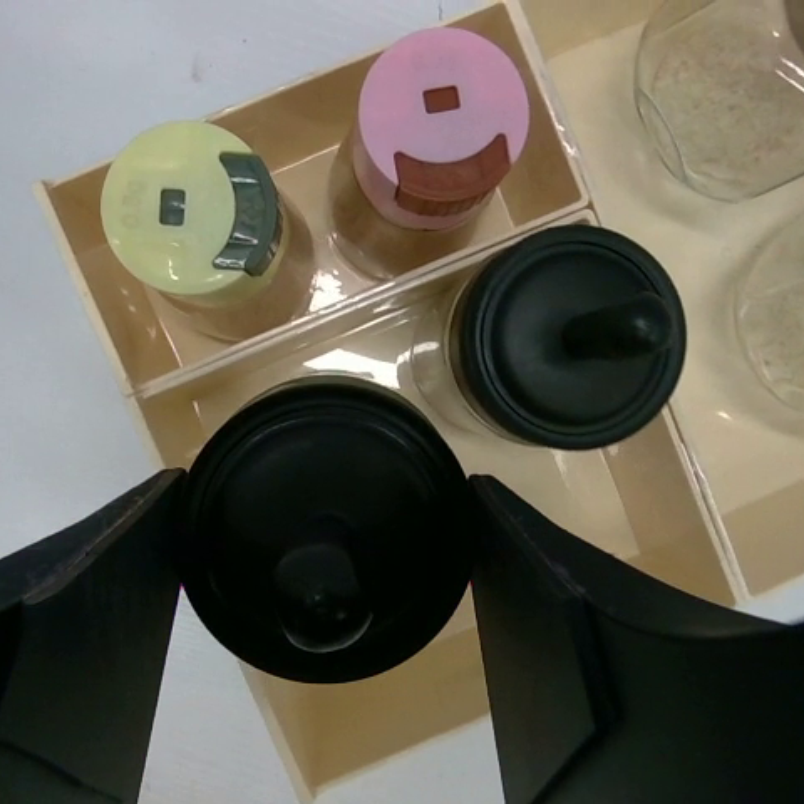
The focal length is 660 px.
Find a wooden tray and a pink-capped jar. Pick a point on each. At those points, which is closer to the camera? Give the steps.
Wooden tray: at (734, 506), depth ≈ 29.2 cm
Pink-capped jar: at (444, 116), depth ≈ 17.3 cm
Depths: 17.3 < 29.2
Answer: pink-capped jar
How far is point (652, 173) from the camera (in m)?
0.285
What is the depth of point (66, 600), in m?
0.087
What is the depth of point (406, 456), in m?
0.128
